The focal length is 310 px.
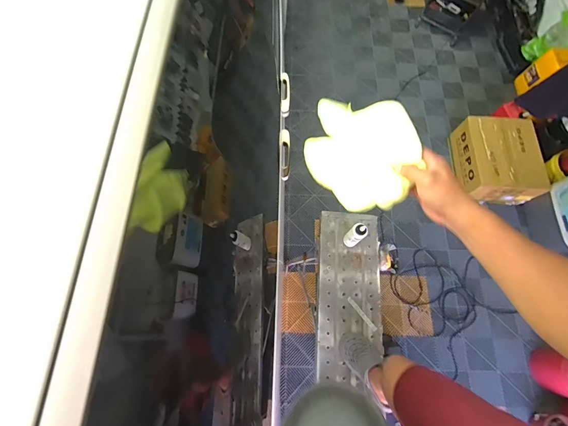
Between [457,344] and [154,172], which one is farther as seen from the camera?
[457,344]

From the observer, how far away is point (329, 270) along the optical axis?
123.6 centimetres

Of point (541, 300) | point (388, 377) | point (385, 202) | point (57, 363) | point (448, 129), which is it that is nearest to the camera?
point (57, 363)

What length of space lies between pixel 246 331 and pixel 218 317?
0.373ft

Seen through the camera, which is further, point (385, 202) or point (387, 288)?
point (387, 288)

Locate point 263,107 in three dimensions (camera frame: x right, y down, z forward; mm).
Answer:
(-100, -518, 1470)

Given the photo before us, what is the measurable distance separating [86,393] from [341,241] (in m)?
1.06

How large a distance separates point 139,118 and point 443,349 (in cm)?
215.9

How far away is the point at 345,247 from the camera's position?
1265mm

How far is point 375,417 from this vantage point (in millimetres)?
422

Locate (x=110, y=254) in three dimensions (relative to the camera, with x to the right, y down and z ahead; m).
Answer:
(-0.204, 0.048, 0.360)

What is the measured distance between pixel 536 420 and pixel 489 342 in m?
0.42

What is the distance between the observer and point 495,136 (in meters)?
2.05

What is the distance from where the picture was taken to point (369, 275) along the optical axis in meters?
1.23

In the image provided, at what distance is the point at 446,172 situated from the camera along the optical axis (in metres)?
0.43

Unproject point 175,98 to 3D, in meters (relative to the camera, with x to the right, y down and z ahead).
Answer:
(-0.620, -0.655, 1.711)

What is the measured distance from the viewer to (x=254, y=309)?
3.356 ft

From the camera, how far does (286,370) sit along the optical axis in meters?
1.93

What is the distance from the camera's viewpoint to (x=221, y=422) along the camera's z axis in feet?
2.81

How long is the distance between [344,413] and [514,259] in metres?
0.30

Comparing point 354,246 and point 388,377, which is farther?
point 354,246

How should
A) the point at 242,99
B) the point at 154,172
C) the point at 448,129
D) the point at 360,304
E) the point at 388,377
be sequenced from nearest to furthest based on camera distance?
the point at 154,172 → the point at 388,377 → the point at 360,304 → the point at 242,99 → the point at 448,129

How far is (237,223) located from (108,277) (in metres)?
0.72
